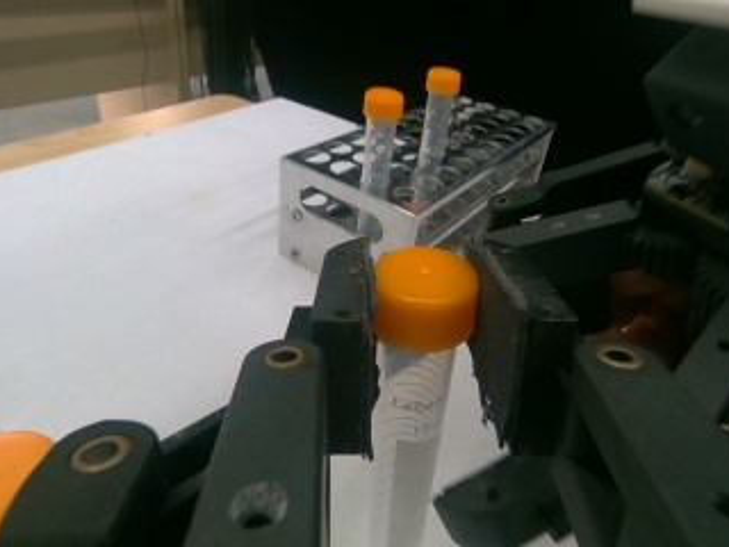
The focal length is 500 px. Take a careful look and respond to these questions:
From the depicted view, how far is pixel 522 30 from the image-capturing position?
96.9cm

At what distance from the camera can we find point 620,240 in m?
0.145

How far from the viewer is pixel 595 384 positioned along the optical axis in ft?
0.218

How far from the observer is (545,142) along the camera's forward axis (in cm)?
43.0

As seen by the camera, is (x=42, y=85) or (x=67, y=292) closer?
(x=67, y=292)

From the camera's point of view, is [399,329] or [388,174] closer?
[399,329]

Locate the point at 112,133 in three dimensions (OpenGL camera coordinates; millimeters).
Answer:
(-270, 150, -530)

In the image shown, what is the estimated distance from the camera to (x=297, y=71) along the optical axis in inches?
56.76

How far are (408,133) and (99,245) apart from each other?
0.234 meters

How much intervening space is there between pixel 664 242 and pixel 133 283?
11.32 inches

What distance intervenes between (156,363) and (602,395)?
24.4cm

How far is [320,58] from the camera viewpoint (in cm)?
135.4

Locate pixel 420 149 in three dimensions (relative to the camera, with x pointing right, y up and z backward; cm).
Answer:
(3.9, 8.7, -34.6)

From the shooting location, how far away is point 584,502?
0.070 meters

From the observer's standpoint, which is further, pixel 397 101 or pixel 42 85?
pixel 42 85

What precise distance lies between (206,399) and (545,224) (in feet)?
0.599

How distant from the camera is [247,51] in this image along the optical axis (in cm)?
148.6

